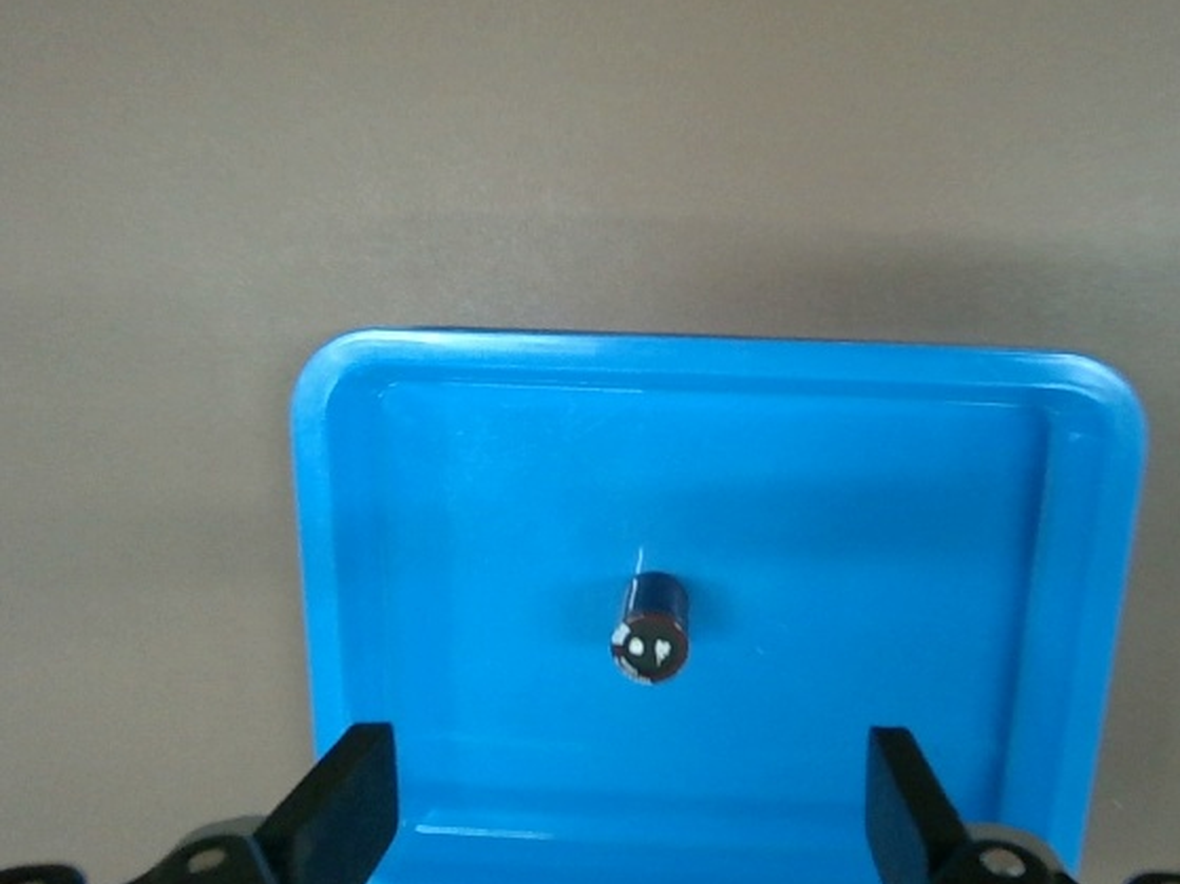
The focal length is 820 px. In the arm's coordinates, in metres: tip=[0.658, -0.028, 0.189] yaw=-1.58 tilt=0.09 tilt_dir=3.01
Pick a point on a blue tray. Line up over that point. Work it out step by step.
Blue tray: at (889, 524)
Where the gripper would land: (663, 527)
Error right in the picture ≈ 0.098 m
Error up in the picture ≈ 0.000 m
Picture right, in the arm's axes = (cos(yaw), sin(yaw)) = (cos(-1.58), sin(-1.58)) = (-0.009, -1.000)
Picture up, in the arm's axes = (-sin(yaw), cos(yaw)) = (1.000, -0.009)
Move = error right × picture right + error up × picture up = 0.098 × (-0.009, -1.000) + 0.000 × (1.000, -0.009) = (-0.001, -0.098) m
Goal = tip + move = (0.658, -0.028) + (-0.001, -0.098) = (0.657, -0.126) m
Distance to move = √((-0.001)² + (-0.098)²) = 0.098 m
Lined up to begin with (within 0.02 m)? 0.098 ≥ 0.02, so no
